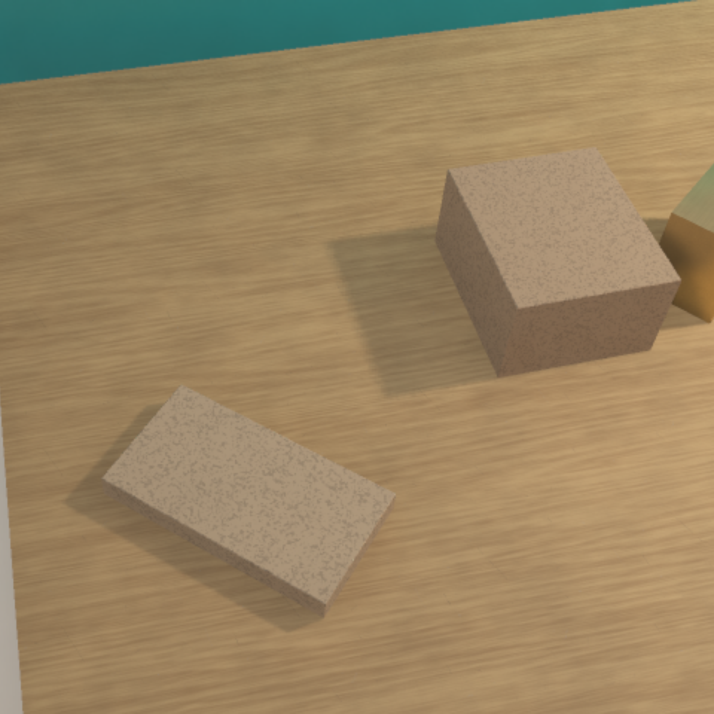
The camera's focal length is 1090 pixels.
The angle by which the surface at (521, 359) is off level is 90°.
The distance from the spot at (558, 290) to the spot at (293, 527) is 0.29 m.
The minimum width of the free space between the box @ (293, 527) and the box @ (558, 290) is 0.17 m.
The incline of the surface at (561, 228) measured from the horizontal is 0°.
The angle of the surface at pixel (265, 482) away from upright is 90°.
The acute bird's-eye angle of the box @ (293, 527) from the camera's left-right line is 29°.
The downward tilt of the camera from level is 51°.
